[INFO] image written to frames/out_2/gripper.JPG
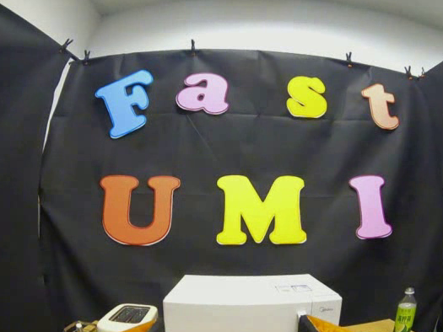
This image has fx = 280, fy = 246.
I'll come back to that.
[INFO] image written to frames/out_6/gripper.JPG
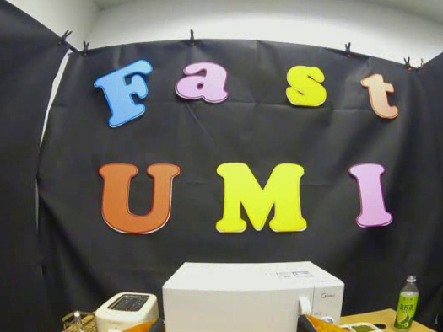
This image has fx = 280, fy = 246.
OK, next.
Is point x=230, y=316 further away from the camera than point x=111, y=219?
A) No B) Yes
A
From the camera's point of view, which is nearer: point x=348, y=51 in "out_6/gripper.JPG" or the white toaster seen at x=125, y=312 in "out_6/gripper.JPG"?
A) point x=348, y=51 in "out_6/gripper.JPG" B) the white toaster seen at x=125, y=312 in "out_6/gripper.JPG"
B
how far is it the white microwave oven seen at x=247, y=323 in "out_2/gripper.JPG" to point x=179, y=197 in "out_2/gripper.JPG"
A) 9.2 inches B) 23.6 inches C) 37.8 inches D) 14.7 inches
B
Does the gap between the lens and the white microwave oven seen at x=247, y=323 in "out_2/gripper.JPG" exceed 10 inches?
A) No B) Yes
B
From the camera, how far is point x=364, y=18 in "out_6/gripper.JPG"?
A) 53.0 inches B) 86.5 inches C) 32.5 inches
A
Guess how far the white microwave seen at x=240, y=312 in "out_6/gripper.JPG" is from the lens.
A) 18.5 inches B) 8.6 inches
A
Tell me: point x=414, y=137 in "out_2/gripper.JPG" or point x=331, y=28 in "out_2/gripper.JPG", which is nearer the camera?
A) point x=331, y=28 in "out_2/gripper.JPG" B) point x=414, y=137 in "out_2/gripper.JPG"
B
